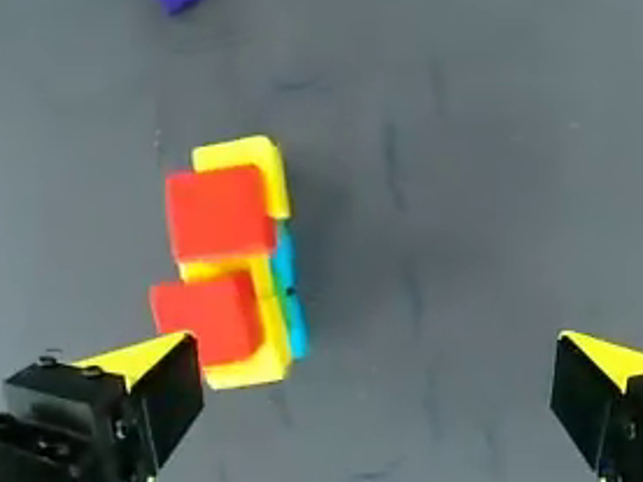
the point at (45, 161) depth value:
283 mm
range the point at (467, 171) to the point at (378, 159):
50 mm
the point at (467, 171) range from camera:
265 mm
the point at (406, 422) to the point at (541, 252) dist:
125 mm
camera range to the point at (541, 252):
262 mm
